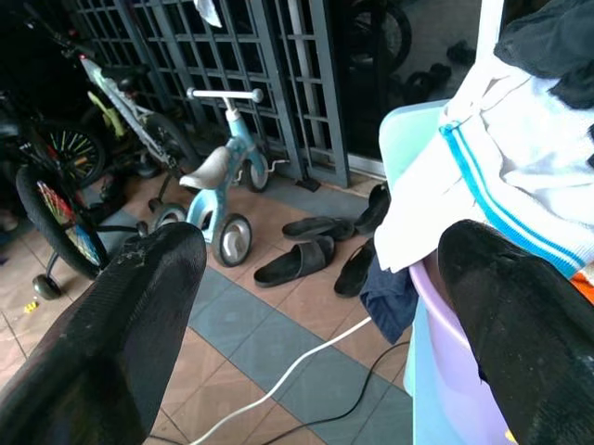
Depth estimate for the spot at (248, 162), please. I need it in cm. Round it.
140 cm
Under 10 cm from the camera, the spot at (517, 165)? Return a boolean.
false
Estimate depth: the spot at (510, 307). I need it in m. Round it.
0.07 m
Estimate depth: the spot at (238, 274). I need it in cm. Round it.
121 cm
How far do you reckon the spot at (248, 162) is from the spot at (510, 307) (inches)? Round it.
54 in
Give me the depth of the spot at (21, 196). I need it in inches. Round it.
44 in
